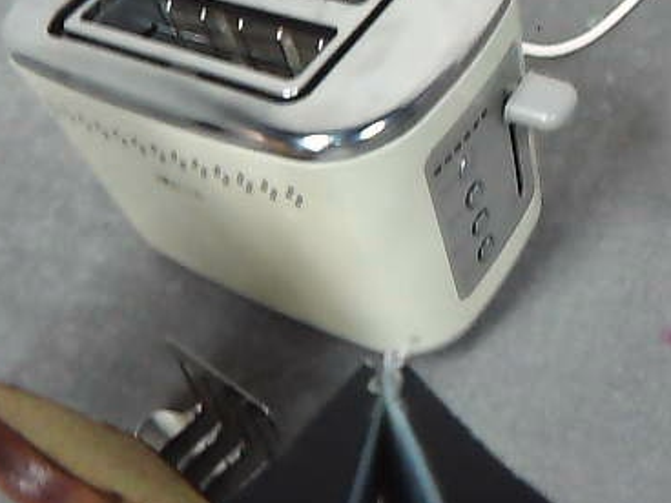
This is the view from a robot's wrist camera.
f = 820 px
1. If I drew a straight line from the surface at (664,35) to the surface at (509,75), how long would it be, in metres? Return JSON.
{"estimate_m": 0.256}
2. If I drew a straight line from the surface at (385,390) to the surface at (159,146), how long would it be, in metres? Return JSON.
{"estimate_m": 0.288}
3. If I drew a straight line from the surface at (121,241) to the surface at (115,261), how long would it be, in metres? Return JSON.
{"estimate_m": 0.016}
